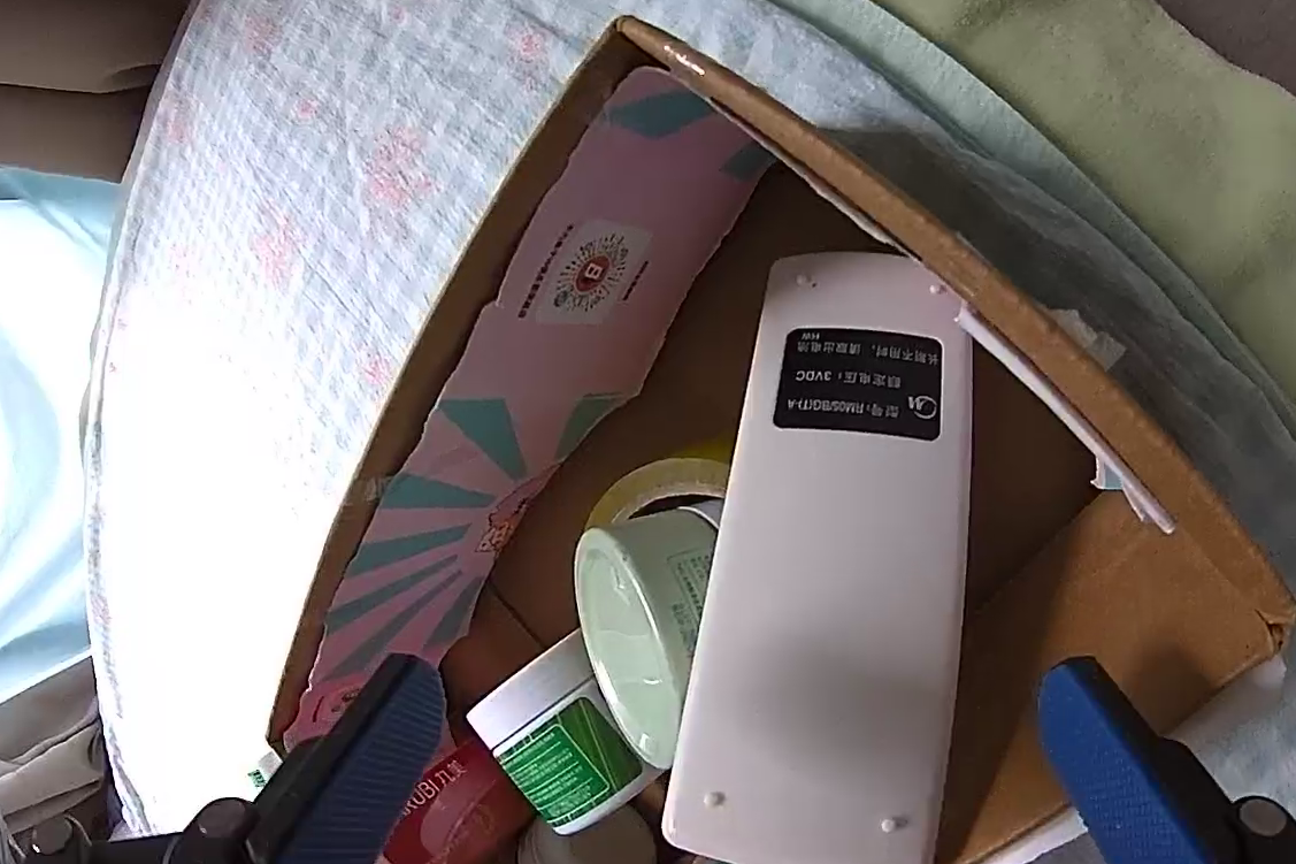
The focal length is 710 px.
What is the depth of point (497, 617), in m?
0.294
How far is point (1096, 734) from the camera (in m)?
0.089
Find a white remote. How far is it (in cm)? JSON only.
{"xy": [815, 729], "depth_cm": 13.5}
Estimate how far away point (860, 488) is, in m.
0.157
